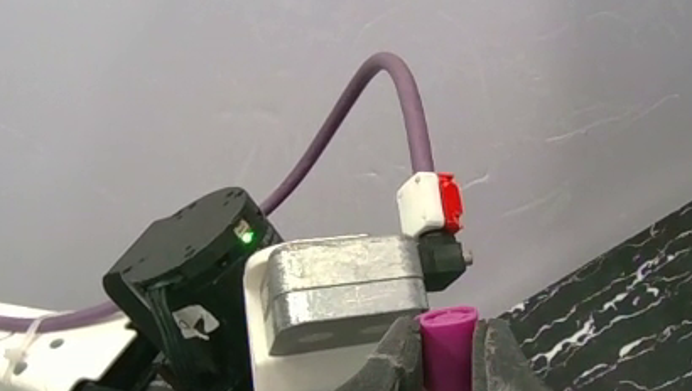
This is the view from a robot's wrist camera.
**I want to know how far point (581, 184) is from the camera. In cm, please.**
About 79.4cm

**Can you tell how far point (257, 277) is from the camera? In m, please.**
About 0.223m

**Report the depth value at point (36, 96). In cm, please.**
About 68.8cm

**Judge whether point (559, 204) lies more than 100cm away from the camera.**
No

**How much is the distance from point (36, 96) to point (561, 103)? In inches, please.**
About 19.3in

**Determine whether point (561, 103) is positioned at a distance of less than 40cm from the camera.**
No

